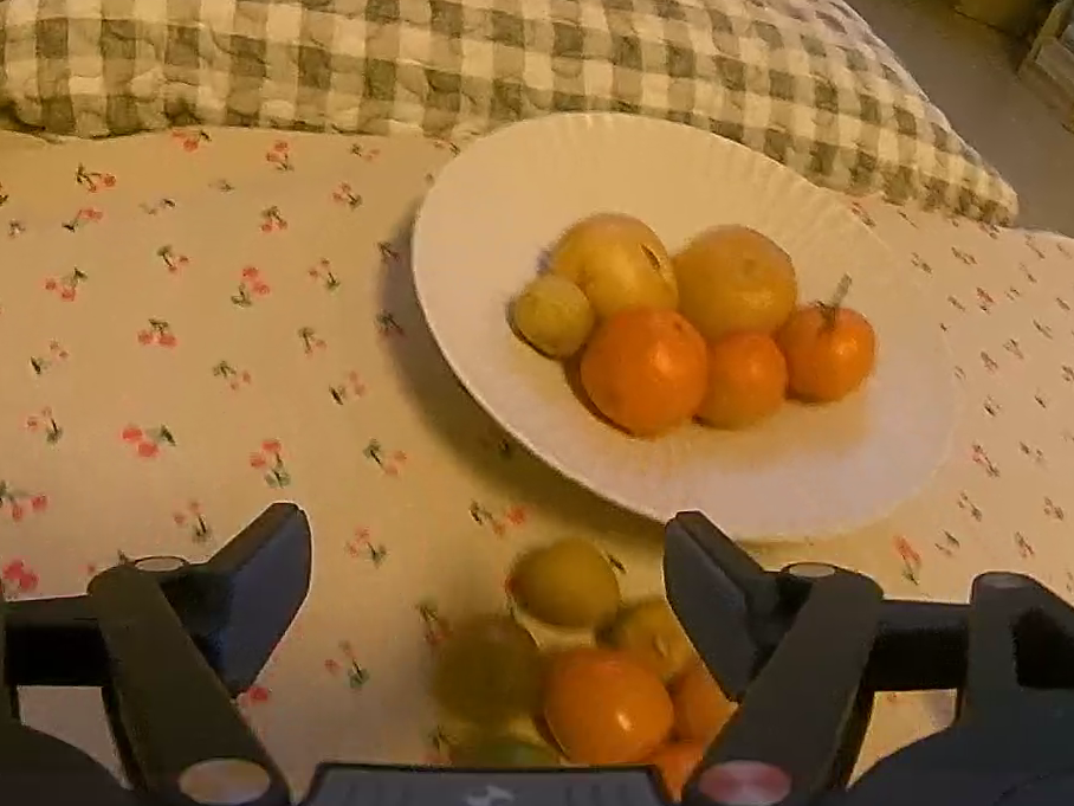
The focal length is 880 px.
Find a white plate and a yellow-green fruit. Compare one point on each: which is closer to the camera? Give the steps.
White plate: at (839, 466), depth ≈ 28.0 cm
Yellow-green fruit: at (562, 585), depth ≈ 24.4 cm
Compare the depths: 24.4 < 28.0
Closer to the camera: yellow-green fruit
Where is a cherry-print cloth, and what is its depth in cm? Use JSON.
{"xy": [102, 349], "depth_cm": 28.6}
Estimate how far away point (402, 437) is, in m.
0.290
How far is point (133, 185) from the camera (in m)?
0.341
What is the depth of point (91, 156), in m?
0.345
